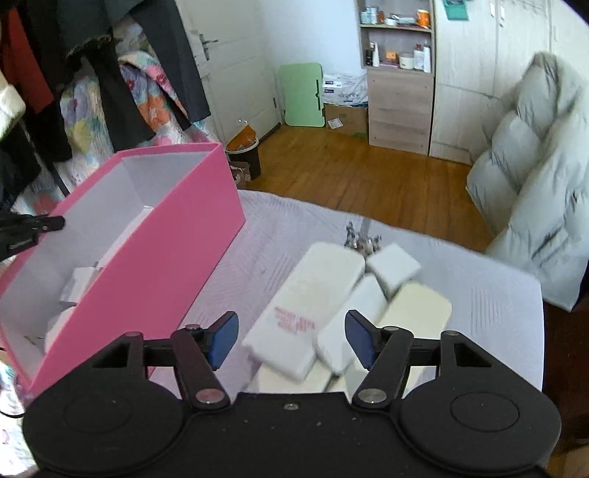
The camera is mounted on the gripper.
Input: How much distance lies between the pink box at pixel (177, 257) and the surface at (406, 210), point to point, in m? Number only.
Output: 1.367
Input: So how far away from us is the narrow white remote at pixel (355, 301) in this picture, in m? Number only.
Output: 0.209
Input: From where this photo was taken, how far away is the small white block at pixel (394, 270), in m? Number only.
Output: 0.237
Input: How long would a straight line from the white charger at pixel (79, 283) to the pale table cover at pixel (479, 294) be, in m? Number only.
Output: 0.457
Input: How far into the scene is the pale table cover at pixel (479, 294), counting from the camera, in m? Number only.
Output: 0.223
Input: Find out if the white charger at pixel (79, 283) is farther than 0.1 metres from the camera
True or false?
Output: true
